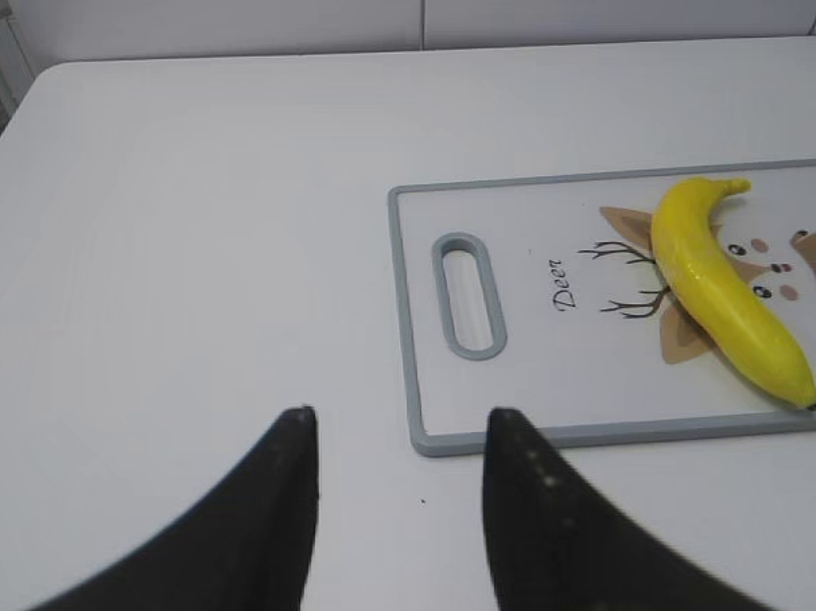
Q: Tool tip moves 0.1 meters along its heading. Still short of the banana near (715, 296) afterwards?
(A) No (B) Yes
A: B
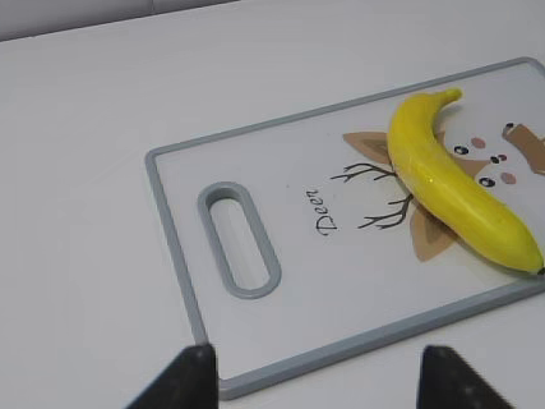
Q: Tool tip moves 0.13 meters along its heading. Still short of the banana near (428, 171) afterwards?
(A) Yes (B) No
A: A
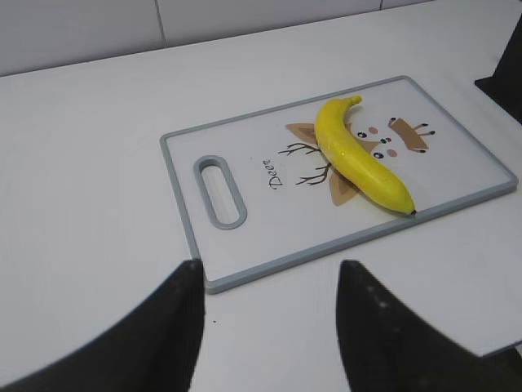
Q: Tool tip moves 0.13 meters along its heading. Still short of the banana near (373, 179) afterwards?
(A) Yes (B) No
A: A
